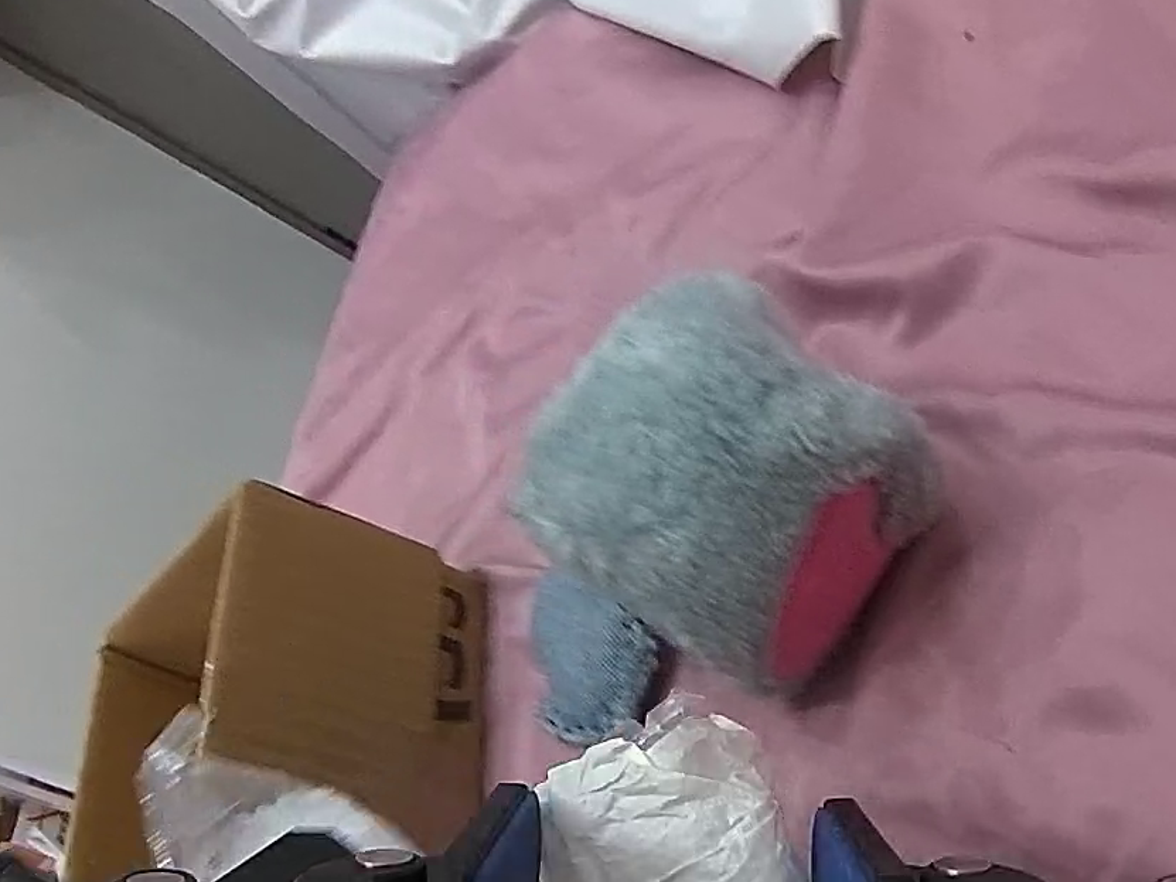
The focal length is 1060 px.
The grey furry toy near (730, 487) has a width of 7.2 cm.
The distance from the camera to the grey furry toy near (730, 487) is 18.1 cm.
